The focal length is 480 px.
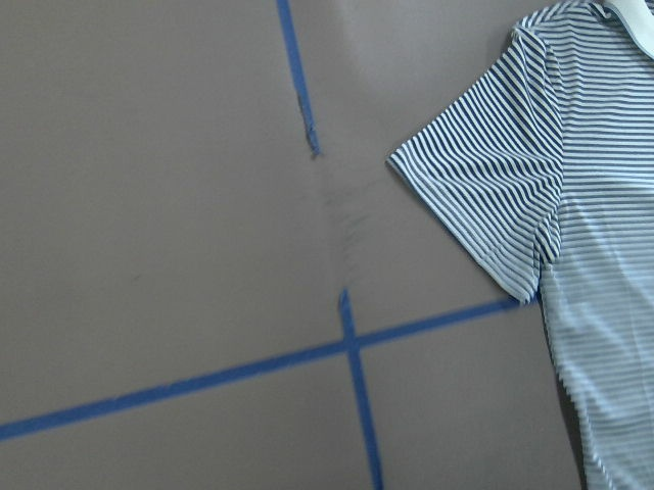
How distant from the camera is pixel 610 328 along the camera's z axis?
0.424m

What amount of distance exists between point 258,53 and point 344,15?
85 mm

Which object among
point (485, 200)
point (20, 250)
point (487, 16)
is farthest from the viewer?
point (487, 16)

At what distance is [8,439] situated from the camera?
0.992 feet

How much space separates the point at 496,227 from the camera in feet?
1.351

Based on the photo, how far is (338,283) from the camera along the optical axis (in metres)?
0.370

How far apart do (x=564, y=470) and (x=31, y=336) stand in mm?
423

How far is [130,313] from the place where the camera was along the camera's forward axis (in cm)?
33.0

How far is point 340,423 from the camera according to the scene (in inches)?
14.00

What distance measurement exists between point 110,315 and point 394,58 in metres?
0.306

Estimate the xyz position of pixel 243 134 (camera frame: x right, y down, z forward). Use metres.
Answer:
(-0.064, -0.088, 0.366)

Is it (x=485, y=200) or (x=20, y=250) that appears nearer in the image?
(x=20, y=250)

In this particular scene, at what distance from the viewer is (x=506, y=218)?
0.416 m

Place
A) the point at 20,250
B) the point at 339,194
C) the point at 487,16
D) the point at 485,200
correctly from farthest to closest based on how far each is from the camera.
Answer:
the point at 487,16 → the point at 485,200 → the point at 339,194 → the point at 20,250

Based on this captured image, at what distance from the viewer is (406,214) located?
392 mm

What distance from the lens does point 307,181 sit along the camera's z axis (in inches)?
14.72

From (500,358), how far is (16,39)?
440mm

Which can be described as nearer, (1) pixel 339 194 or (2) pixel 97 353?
(2) pixel 97 353

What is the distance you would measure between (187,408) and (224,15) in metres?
0.299

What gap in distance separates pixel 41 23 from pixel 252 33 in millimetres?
152

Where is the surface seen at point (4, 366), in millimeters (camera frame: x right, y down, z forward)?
(-210, 78, 307)

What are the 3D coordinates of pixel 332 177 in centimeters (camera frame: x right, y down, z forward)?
(0.4, -5.7, 38.0)

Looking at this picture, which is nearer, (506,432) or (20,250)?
(20,250)
